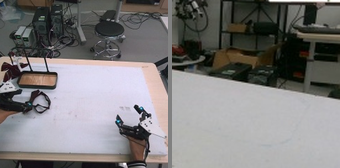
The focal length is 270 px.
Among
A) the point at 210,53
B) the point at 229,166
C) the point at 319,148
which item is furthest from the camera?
the point at 210,53

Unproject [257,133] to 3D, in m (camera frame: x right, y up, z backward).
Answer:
(0.001, -0.055, -0.299)

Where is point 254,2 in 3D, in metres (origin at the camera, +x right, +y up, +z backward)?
(-0.035, 0.946, -3.209)

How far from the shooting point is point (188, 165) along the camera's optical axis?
227mm

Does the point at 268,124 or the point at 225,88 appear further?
the point at 225,88

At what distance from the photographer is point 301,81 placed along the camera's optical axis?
2.887 m

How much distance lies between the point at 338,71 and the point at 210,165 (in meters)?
1.743

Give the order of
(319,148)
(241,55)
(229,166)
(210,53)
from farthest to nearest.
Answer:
(210,53), (241,55), (319,148), (229,166)

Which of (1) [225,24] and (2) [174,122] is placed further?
(1) [225,24]

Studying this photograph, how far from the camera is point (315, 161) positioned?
259mm

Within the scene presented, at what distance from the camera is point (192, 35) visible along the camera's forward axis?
3494 millimetres

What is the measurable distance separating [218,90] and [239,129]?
0.140 m

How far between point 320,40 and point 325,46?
132.5 centimetres

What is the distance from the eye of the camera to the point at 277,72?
1989 millimetres

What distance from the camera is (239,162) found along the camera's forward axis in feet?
0.791

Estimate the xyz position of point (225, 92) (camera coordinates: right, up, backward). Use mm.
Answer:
(-50, -13, -431)

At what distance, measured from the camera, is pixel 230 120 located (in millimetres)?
327

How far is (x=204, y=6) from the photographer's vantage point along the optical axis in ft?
10.542

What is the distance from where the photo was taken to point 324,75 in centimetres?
189.5

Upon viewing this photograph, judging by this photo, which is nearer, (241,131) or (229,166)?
(229,166)

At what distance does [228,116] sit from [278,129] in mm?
65

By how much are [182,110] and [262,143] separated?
0.399ft

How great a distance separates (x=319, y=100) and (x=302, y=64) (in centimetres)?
246.7
